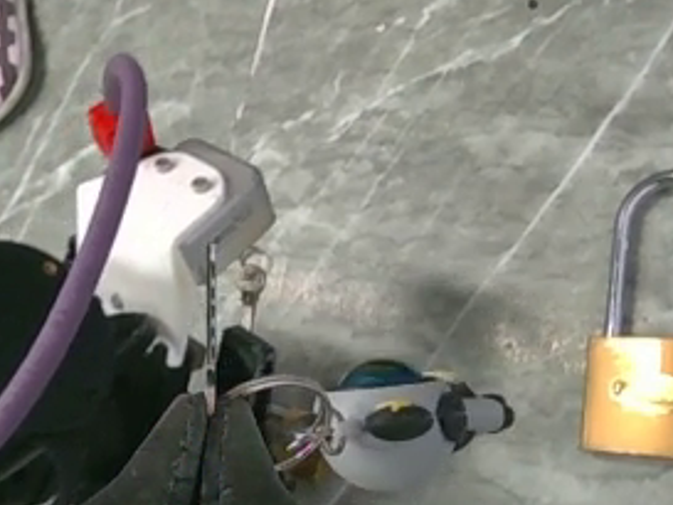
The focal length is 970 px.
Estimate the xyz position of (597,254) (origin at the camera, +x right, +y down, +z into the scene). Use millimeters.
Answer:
(107, 1, 413)

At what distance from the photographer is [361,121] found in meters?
0.481

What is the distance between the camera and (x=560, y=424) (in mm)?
402

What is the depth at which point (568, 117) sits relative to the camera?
1.427 ft

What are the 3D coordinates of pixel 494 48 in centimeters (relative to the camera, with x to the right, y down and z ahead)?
(7.1, -9.4, 45.9)

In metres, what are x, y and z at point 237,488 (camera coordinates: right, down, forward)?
(-0.011, 0.025, 0.103)

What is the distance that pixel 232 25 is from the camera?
53.4 cm

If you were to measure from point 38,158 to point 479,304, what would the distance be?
0.294m

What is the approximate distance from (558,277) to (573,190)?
3.8 cm

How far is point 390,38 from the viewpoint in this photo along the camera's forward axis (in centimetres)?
48.6

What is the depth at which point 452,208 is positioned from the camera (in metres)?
0.448

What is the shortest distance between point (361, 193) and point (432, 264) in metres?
0.053

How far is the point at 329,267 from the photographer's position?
1.537 ft

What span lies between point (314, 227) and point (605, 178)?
0.450 ft

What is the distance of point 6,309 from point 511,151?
0.859 feet

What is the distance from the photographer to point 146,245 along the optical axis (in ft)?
1.000

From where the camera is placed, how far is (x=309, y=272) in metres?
0.472

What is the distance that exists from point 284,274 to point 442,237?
0.268 ft
